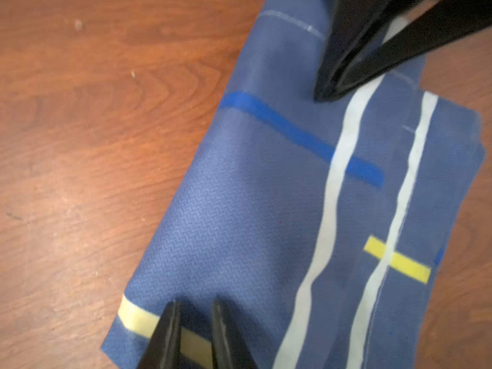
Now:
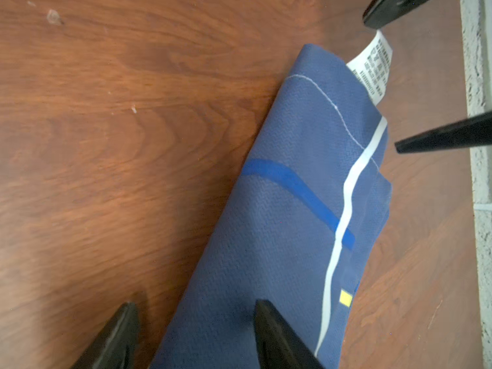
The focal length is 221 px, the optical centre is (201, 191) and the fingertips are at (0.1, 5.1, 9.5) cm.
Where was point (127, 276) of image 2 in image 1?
[128, 203]
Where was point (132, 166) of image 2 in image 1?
[132, 116]
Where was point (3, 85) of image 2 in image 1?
[49, 71]
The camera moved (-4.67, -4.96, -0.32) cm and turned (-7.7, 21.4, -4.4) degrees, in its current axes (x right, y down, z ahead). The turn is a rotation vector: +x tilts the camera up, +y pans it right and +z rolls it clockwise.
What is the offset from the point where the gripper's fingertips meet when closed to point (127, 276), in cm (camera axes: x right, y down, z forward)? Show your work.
Same point in image 1: (128, 203)
Lens distortion: small
Without the rotation = (128, 203) rotated by (7.7, -21.4, 4.4) degrees = (17, 161)
Shift in y = 161 − 276 = -115 px
Pixels from centre = 161 − 191 = -30 px
Depth = (focal length × move down − pixels from centre × move ahead) ÷ shift = (221 × (-4.96) − (-30) × (-0.32)) ÷ (-115) = (-1096.16 − 9.6) ÷ (-115) = -1105.76 ÷ (-115) = 9.6 cm
Right of the camera ≈ -3.2 cm
Down from the camera ≈ 3.4 cm
Offset = (right, down, depth) − fingertips = (-3.2, 3.4, 9.6) − (0.1, 5.1, 9.5) = (-3.3, -1.7, 0.1) cm
Between the fingers? maybe
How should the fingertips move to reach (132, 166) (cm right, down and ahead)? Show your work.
Same point in image 1: (132, 116)
Lens distortion: small
Without the rotation = (132, 116) rotated by (7.7, -21.4, 4.4) degrees = (24, 48)
Shift in y = 48 − 166 = -118 px
Pixels from centre = 48 − 191 = -143 px
Depth = (focal length × move down − pixels from centre × move ahead) ÷ shift = (221 × (-4.96) − (-143) × (-0.32)) ÷ (-118) = (-1096.16 − 45.76) ÷ (-118) = -1141.92 ÷ (-118) = 9.7 cm
Right of the camera = (x − centre x) × depth ÷ focal length = (132 − 201) × 9.7 ÷ 221 = -3.0 cm
Down from the camera = (y − centre y) × depth ÷ focal length = (166 − 191) × 9.7 ÷ 221 = -1.1 cm
Offset = (right, down, depth) − fingertips = (-3.0, -1.1, 9.7) − (0.1, 5.1, 9.5) = (-3.1, -6.2, 0.2) cm
Between the fingers? no
